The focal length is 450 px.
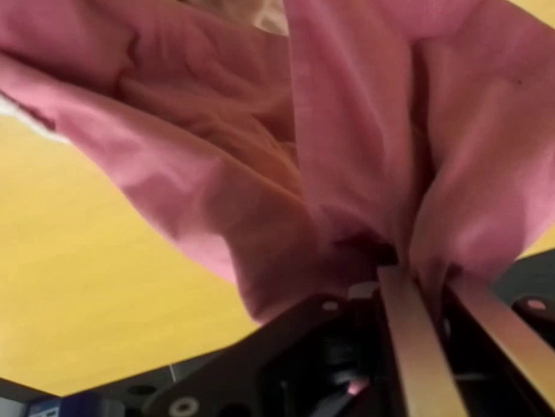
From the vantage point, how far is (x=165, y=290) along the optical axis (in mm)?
627

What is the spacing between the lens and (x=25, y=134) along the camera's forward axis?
410mm

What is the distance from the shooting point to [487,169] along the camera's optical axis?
12.1 centimetres

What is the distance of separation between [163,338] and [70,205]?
34.2 cm

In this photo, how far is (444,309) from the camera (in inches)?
4.81

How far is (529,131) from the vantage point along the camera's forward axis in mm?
120

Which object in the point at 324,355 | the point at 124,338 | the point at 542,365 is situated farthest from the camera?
the point at 124,338

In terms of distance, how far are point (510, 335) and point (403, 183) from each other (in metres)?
0.053

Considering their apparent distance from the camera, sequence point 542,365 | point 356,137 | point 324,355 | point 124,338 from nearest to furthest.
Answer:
point 542,365 → point 324,355 → point 356,137 → point 124,338

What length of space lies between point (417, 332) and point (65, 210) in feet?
1.526

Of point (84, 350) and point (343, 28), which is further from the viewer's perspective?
point (84, 350)

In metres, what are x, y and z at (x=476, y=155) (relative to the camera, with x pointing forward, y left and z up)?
(0.124, -0.057, 0.015)

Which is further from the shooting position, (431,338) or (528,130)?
(528,130)

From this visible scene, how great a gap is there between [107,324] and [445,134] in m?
0.664

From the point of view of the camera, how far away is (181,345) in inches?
30.51

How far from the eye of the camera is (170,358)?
2.688ft

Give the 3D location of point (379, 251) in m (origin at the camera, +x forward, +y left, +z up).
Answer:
(0.146, -0.034, -0.014)

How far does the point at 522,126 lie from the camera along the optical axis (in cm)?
12.2

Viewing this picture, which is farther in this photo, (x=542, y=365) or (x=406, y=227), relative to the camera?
(x=406, y=227)

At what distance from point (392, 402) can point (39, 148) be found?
1.389 ft

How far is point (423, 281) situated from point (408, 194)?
0.087ft

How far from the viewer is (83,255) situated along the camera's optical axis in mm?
550

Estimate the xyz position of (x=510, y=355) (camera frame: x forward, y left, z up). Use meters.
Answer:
(0.088, -0.048, -0.031)
